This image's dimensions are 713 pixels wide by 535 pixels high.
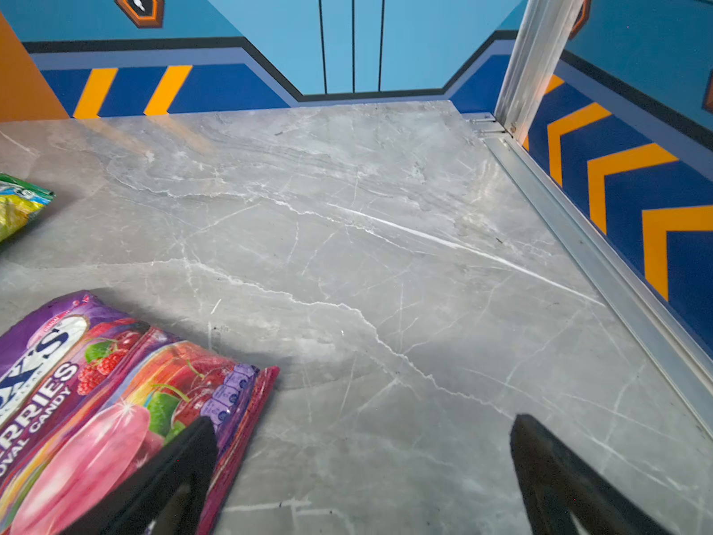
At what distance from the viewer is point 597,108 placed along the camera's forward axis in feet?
1.03

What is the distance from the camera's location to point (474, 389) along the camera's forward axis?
179 millimetres

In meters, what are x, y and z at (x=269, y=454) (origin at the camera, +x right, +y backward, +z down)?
(-0.045, -0.159, 0.090)

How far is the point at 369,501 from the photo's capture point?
0.15 metres

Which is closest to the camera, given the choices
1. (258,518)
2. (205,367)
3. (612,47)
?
(258,518)

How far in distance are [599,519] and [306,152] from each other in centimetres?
34.0

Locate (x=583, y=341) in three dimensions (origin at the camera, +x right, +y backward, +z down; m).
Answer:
(0.152, -0.198, 0.046)

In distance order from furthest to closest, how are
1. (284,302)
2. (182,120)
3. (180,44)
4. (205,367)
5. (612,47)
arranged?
(182,120), (180,44), (612,47), (284,302), (205,367)

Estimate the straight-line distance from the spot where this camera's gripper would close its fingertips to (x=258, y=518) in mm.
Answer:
90

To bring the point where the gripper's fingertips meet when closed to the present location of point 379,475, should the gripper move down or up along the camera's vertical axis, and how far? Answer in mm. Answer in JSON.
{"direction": "down", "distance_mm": 50}

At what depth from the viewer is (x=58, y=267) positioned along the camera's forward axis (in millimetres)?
235

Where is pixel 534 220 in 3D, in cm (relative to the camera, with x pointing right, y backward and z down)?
(16.3, -26.9, -4.0)

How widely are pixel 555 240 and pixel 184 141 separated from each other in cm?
39.7

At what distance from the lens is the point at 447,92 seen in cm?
41.7

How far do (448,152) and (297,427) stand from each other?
0.30m

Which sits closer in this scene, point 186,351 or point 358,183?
point 186,351

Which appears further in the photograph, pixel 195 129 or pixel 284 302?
pixel 195 129

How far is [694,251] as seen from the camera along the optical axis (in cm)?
24.5

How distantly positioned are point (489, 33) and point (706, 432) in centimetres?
41.9

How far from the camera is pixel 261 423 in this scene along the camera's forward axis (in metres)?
0.17

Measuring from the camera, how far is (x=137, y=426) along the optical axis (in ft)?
0.46

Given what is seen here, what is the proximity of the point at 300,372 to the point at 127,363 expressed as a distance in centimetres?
9.0

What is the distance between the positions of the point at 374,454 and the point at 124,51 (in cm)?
45.7

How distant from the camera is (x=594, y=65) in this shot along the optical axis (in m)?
0.31

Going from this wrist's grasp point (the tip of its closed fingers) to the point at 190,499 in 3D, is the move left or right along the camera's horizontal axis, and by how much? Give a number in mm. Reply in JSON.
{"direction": "left", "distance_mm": 46}

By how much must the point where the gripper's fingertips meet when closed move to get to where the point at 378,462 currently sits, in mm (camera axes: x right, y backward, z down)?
(11, -62, 46)
